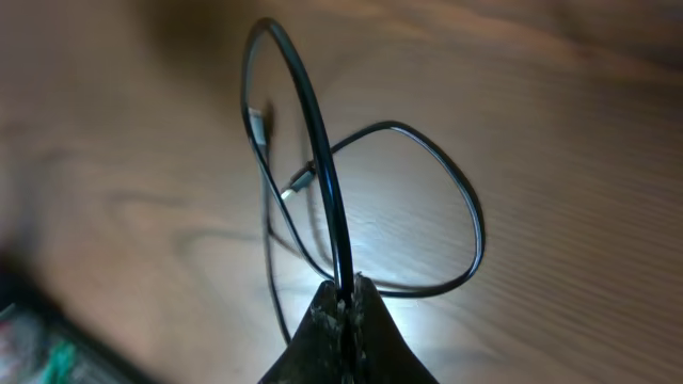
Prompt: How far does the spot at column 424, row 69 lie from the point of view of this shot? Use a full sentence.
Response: Relative to the camera, the spot at column 424, row 69 sits at a depth of 22.2 cm.

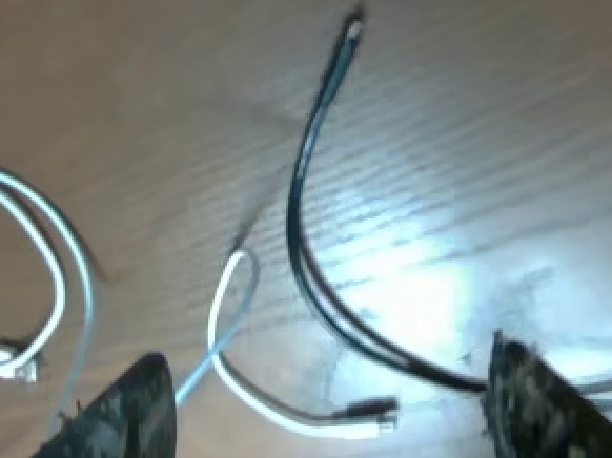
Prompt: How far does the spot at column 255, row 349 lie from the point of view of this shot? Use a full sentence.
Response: Relative to the camera, the spot at column 255, row 349 sits at a depth of 31.2 cm.

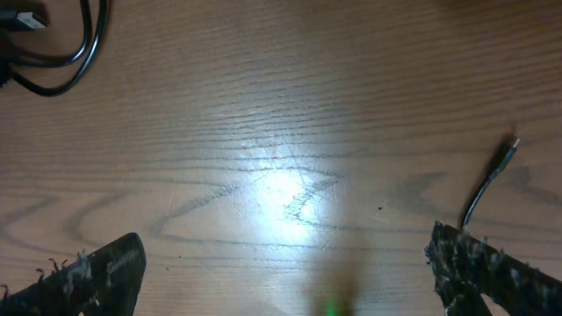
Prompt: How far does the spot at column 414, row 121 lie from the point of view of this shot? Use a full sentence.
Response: Relative to the camera, the spot at column 414, row 121 sits at a depth of 20.1 cm.

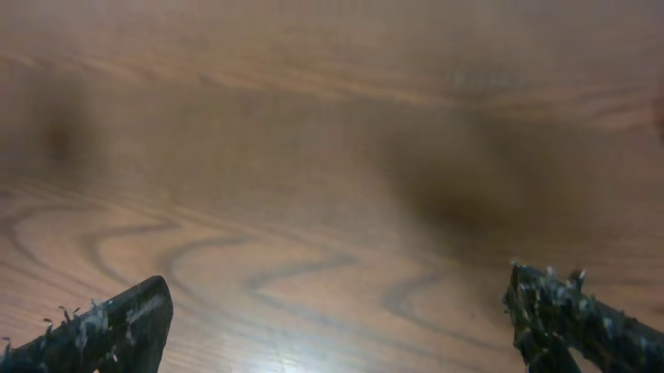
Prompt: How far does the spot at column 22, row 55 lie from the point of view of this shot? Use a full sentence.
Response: Relative to the camera, the spot at column 22, row 55 sits at a depth of 47.1 cm.

